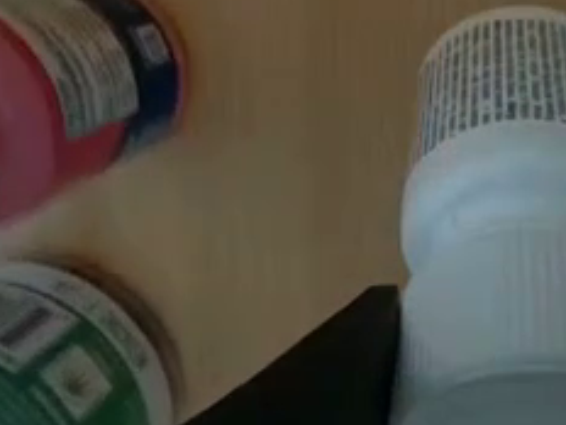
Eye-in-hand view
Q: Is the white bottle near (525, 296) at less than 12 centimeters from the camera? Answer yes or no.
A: Yes.
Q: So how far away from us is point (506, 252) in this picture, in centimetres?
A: 8.7 centimeters.
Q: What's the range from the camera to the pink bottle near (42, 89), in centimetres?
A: 13.3 centimeters.
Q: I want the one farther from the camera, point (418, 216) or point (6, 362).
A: Point (6, 362).
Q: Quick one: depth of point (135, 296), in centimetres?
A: 20.0 centimeters.
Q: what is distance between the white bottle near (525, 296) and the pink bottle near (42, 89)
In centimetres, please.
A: 8.6 centimeters.
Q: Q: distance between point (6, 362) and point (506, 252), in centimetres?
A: 11.4 centimeters.
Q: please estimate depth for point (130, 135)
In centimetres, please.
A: 15.7 centimeters.
